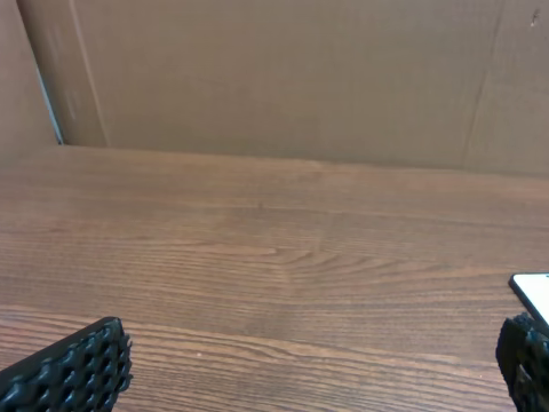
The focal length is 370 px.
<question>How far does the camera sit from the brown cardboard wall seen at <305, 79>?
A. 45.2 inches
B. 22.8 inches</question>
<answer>B</answer>
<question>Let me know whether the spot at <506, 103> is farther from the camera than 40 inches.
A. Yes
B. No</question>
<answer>B</answer>
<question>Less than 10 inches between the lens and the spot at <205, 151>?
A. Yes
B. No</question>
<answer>B</answer>
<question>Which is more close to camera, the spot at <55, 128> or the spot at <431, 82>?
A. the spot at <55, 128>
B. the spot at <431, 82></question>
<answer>B</answer>
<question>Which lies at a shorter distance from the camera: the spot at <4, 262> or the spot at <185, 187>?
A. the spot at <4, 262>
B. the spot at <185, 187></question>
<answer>A</answer>
